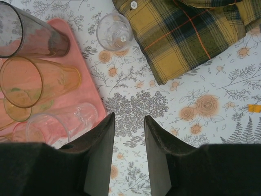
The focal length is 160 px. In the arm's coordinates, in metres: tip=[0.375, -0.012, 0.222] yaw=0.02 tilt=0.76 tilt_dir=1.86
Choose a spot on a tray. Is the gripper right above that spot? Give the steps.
Tray: pixel (87, 87)
Spot straight below the gripper: (154, 93)
Offset right in the picture ≈ -0.155 m
Offset up in the picture ≈ 0.009 m
Picture right, in the arm's axes = (cos(yaw), sin(yaw)) = (cos(0.02), sin(0.02)) = (1.000, 0.020)
Picture up, in the arm's axes = (-sin(yaw), cos(yaw)) = (-0.020, 1.000)
Move = offset right × picture right + offset up × picture up = -0.155 × (1.000, 0.020) + 0.009 × (-0.020, 1.000) = (-0.155, 0.006) m
New position = tip + move = (0.375, -0.012) + (-0.155, 0.006) = (0.220, -0.006) m
Length of the move = √((-0.155)² + 0.006²) = 0.155 m
Lined up (within 0.02 m)? 0.155 ≥ 0.02, so no
